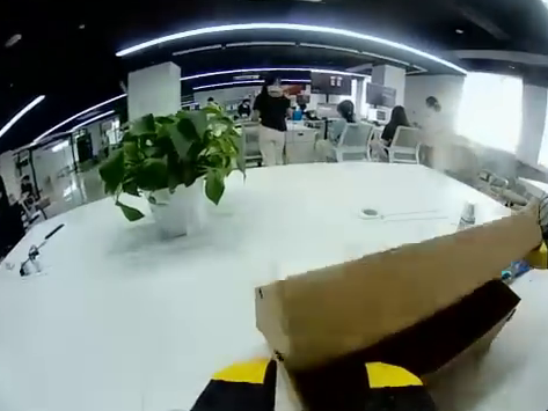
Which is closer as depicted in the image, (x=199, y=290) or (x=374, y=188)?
(x=199, y=290)

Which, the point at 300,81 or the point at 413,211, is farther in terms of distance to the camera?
the point at 300,81

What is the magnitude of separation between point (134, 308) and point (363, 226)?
507 millimetres

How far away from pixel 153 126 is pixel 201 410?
20.08 inches

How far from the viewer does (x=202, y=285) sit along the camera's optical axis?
0.39m

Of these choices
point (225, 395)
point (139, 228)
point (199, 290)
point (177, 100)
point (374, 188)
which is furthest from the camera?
point (177, 100)

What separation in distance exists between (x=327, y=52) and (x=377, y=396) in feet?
19.58

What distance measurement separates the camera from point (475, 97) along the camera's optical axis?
11.012 feet

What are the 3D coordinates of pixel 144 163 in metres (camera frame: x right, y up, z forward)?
(-0.254, 0.089, 0.424)

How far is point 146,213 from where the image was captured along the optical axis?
0.72 meters

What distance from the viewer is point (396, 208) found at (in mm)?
632

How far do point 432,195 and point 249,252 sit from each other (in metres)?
0.69

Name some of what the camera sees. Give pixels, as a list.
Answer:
- raised lid (401, 283)

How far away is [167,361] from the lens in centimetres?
24.8

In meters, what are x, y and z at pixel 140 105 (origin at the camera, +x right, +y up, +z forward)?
(-3.004, 2.289, 4.525)

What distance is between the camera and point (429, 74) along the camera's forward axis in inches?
172.63

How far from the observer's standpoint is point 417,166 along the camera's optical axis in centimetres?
117.3

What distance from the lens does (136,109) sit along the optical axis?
4.53m
